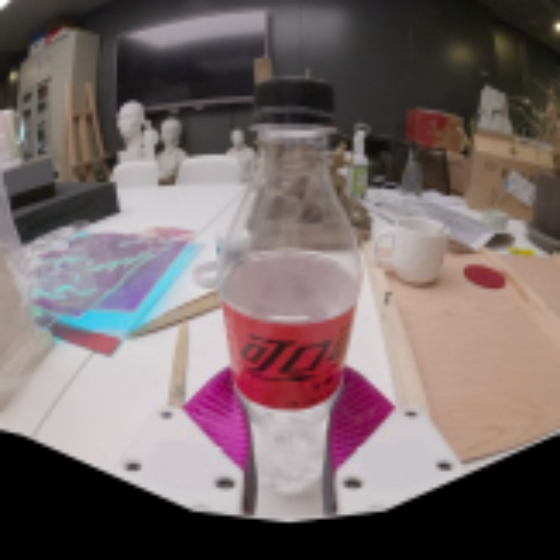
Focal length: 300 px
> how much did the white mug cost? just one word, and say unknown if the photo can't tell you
unknown
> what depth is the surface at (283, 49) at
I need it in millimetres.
1942 millimeters
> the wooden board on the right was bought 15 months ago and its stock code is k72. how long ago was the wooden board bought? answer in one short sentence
it was bought 15 months ago.
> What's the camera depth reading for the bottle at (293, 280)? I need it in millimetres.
82 millimeters
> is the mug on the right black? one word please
no
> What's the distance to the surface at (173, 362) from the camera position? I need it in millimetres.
300 millimeters
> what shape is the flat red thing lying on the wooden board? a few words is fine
round, like a disc
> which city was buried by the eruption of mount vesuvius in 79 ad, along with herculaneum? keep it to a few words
the roman city of pompeii
